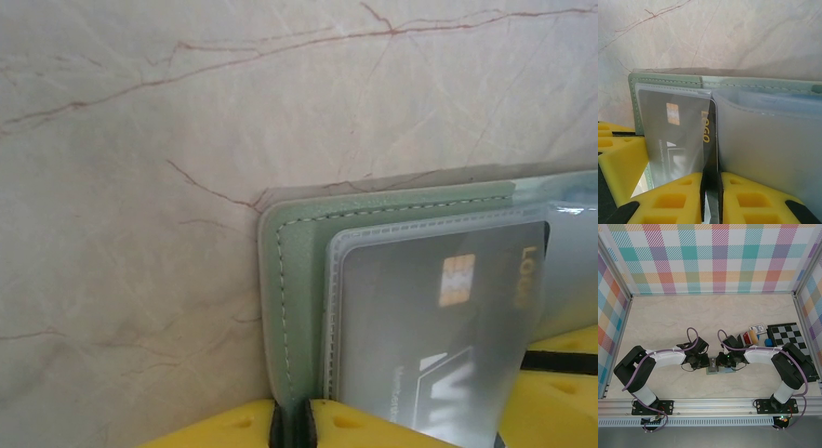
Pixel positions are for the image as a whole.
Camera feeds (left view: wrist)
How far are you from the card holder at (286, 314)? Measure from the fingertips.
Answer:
2.8 cm
